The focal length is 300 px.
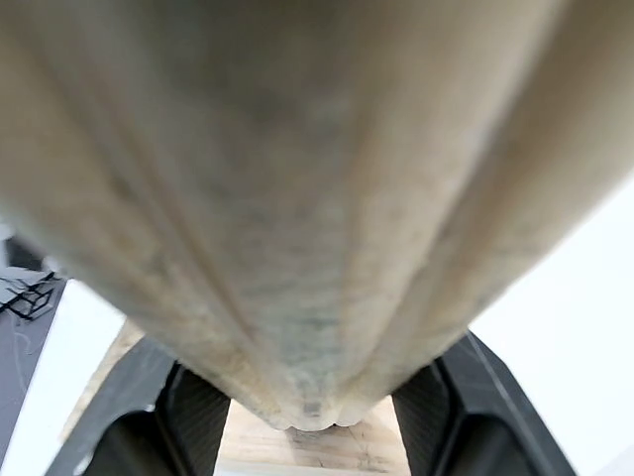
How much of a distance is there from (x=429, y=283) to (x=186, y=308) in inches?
1.65

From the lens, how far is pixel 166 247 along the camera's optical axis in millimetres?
45

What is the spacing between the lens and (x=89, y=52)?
1.28 inches

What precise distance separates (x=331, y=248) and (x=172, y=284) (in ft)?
0.086

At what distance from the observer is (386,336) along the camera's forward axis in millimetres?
61

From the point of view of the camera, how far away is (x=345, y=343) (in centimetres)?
6.0

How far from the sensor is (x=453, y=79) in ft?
0.109

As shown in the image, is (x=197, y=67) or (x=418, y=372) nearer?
(x=197, y=67)

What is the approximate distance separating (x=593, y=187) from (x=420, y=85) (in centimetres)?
2.9

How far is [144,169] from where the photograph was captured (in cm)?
3.9

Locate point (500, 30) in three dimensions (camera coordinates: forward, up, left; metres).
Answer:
(0.031, 0.023, -0.019)

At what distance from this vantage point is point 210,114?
34mm

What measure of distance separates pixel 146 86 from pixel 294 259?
28 millimetres

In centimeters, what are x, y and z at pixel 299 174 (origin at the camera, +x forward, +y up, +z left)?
(3.8, 1.0, 0.2)

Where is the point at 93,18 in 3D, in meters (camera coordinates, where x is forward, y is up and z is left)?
(0.031, 0.025, 0.023)

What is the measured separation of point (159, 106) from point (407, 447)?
3.29 inches

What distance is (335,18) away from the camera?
3.0 centimetres

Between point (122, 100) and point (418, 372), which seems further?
point (418, 372)

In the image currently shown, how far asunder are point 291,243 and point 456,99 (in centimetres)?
2.7

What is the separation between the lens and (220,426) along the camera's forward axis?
0.076m
